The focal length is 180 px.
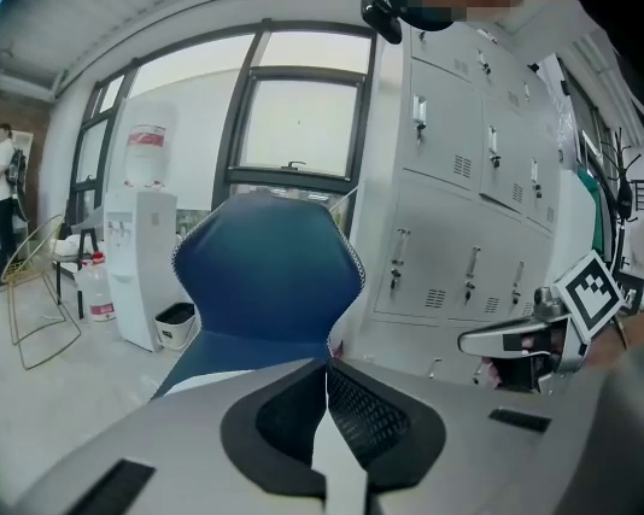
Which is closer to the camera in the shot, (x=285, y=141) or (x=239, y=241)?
(x=239, y=241)

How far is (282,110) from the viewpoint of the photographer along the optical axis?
1.147 metres

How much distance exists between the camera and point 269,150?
1.206 meters

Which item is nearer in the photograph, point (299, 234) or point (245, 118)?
point (299, 234)

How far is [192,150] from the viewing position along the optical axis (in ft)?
3.955

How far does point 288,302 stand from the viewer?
45.2 cm

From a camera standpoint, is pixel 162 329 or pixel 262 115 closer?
pixel 162 329

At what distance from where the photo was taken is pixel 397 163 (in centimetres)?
49.1

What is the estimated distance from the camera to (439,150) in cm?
47.9

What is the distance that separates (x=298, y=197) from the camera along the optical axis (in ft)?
4.261

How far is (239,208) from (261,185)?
0.934m

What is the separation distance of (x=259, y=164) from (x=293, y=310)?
3.889 ft

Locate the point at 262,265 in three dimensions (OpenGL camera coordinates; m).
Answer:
(-0.148, -0.020, -0.442)

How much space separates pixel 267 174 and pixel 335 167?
1.579 ft

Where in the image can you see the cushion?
(203, 380)

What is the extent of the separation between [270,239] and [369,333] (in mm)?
438

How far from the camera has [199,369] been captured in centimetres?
33.5

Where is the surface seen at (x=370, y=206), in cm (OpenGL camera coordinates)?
(19.0, 20.0, -69.2)
